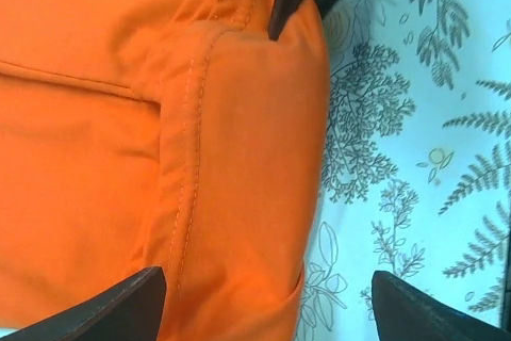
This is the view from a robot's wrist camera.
<question>What's the sideways correction so the jaws line up with the fabric near (128, 128) in centimeters? Tell me briefly.</question>
<answer>Laterally, the fabric near (128, 128) lies away from the gripper tips by 6.5cm to the left.</answer>
<question>What forward advance puts the fingertips level with the fabric near (128, 128) in centimeters? Tell me briefly.</question>
<answer>The remaining forward travel before the fingers are even with the fabric near (128, 128) is 7.7cm.</answer>
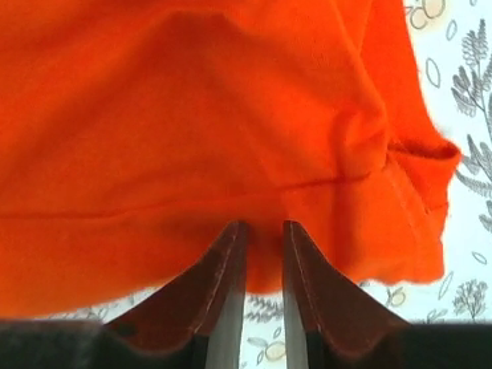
<question>What's the sideways correction so the jaws line up with the fabric near (122, 49) in centimeters? Tell me briefly.</question>
<answer>Laterally, the fabric near (122, 49) lies away from the gripper tips by 3.7cm to the left.</answer>
<question>What forward advance puts the fingertips level with the fabric near (122, 49) in centimeters? Tell me briefly.</question>
<answer>The remaining forward travel before the fingers are even with the fabric near (122, 49) is 2.8cm.</answer>
